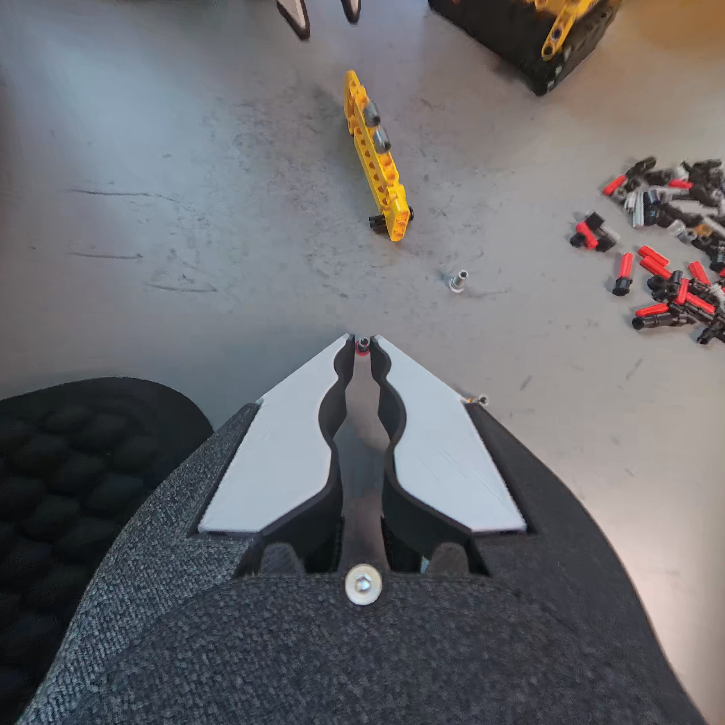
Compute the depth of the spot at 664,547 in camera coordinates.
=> 14cm
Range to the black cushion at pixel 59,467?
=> 12cm
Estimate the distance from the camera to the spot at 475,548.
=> 6cm
